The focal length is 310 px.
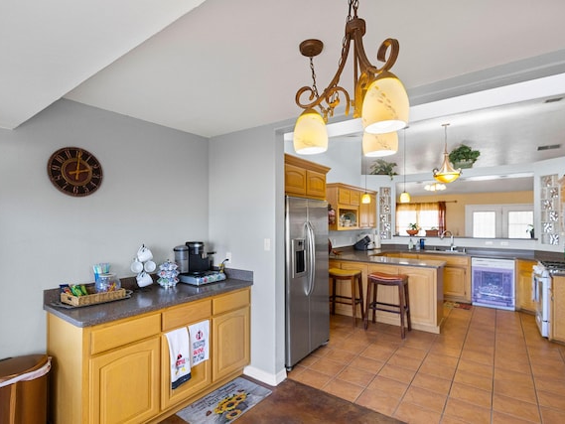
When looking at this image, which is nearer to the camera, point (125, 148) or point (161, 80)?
point (161, 80)

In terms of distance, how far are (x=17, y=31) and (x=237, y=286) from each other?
87.0 inches

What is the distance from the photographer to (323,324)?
3.49 meters

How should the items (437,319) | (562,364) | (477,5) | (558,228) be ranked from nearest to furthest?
(477,5), (562,364), (437,319), (558,228)

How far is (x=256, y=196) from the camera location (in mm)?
2911

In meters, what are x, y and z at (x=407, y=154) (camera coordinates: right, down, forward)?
(2.26, -1.05, 5.65)

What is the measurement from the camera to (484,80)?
1.86m

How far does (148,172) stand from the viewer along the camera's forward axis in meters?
2.77

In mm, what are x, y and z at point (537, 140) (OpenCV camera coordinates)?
(3686, -1035, 4565)

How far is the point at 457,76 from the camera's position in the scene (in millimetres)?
1946

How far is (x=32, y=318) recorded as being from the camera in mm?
2060

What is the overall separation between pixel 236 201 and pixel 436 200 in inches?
356

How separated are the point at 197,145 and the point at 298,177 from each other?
1.12 m

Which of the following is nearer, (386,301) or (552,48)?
(552,48)

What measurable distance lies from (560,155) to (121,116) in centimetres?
657

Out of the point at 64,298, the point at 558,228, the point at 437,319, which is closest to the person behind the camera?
the point at 64,298

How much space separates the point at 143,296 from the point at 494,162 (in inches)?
260

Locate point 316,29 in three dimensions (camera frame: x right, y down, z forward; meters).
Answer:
(0.16, -0.86, 1.45)

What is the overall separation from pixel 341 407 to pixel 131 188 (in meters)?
2.51

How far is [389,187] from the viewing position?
22.2 ft

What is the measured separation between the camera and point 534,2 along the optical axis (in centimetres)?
130

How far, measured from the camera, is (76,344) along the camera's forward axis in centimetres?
180
